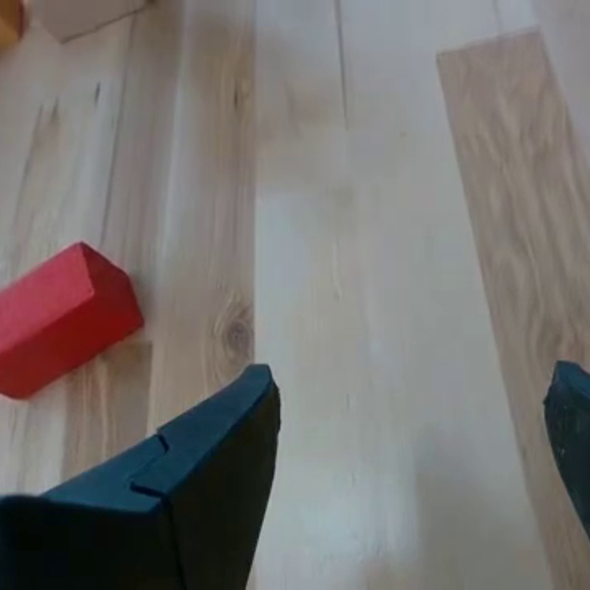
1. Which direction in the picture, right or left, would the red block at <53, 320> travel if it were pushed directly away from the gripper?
left
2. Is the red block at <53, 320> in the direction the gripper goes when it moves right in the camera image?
no
